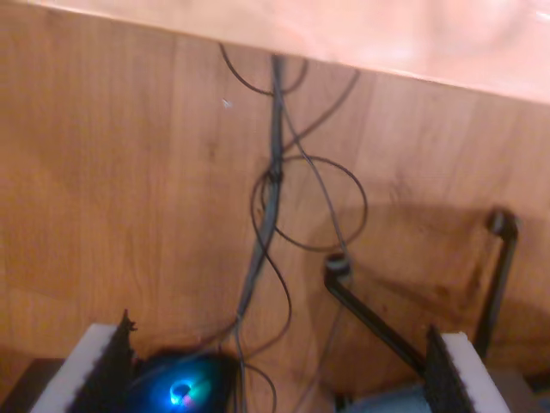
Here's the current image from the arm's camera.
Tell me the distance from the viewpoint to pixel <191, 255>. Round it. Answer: That's 0.40 m.
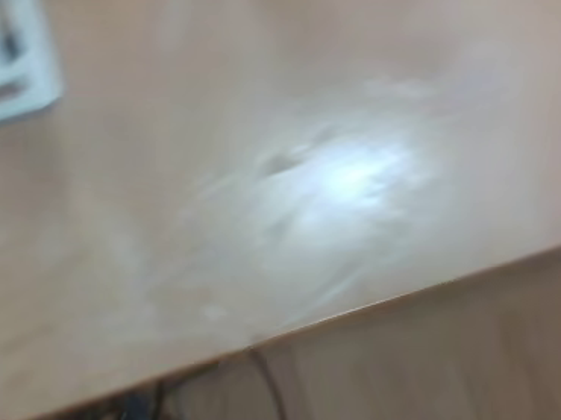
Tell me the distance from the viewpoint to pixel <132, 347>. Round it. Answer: That's 0.36 m.
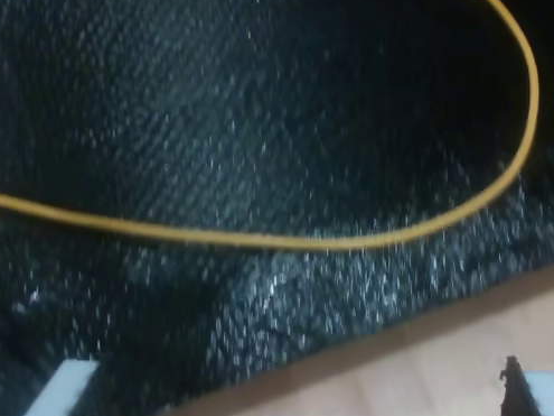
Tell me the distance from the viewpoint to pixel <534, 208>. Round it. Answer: That's 0.46 m.
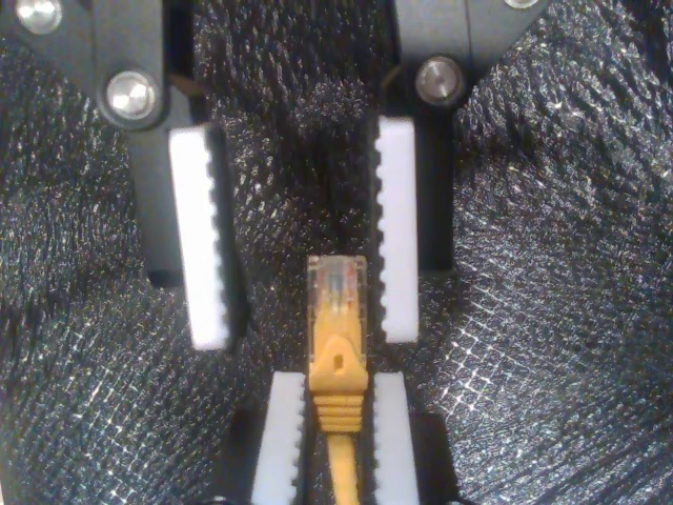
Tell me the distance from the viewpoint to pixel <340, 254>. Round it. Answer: That's 0.40 m.
